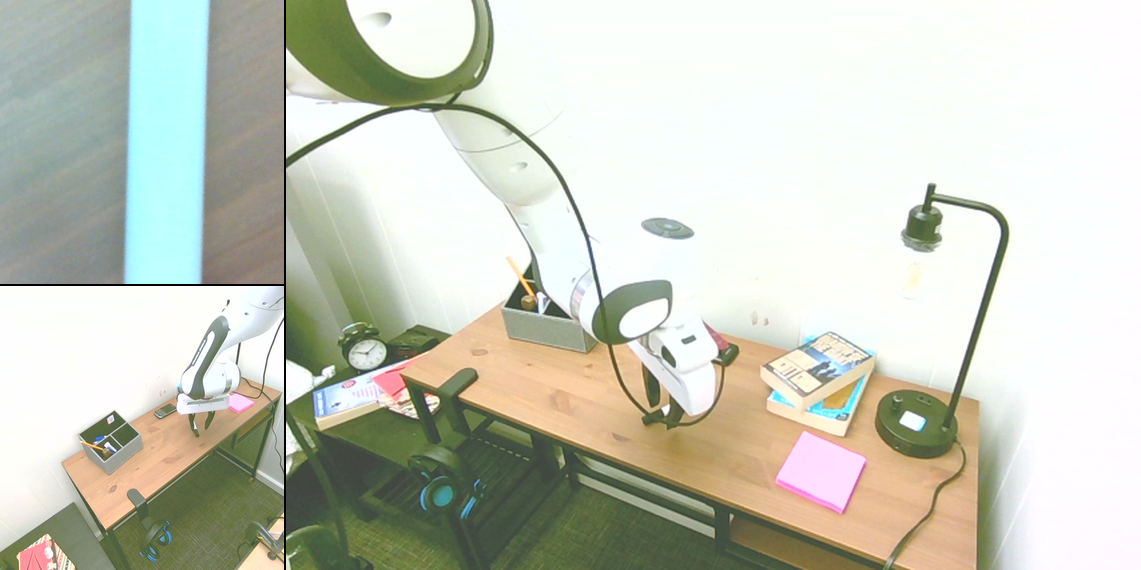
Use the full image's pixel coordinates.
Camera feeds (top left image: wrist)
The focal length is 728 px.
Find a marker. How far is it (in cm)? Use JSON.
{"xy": [165, 195], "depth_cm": 13.7}
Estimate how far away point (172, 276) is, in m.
0.137
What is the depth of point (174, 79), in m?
0.137
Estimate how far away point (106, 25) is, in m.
0.153
